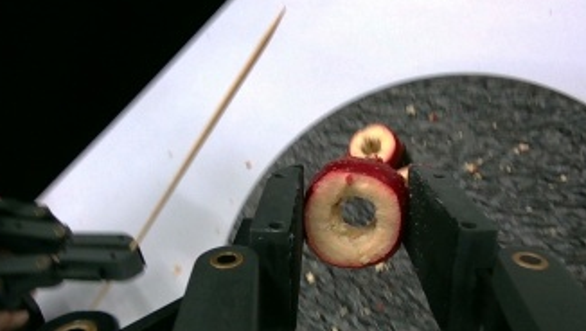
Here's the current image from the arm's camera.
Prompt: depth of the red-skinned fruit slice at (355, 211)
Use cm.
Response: Approximately 21.3 centimeters

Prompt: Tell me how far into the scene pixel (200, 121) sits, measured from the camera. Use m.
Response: Approximately 0.384 meters

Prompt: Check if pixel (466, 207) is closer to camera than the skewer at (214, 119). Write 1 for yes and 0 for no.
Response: 1

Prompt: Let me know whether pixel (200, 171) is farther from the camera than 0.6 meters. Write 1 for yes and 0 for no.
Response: 0

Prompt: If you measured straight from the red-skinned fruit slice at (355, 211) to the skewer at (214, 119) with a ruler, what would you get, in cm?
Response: Approximately 20.3 centimeters

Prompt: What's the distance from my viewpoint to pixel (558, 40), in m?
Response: Approximately 0.217 meters

